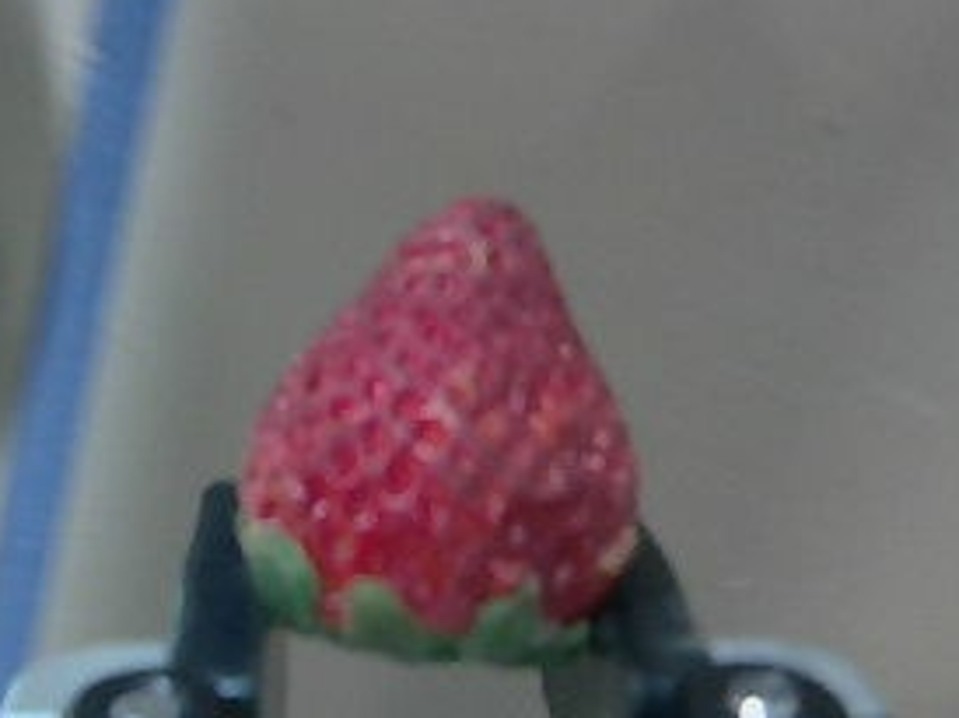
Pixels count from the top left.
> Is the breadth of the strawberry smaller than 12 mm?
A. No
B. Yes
A.
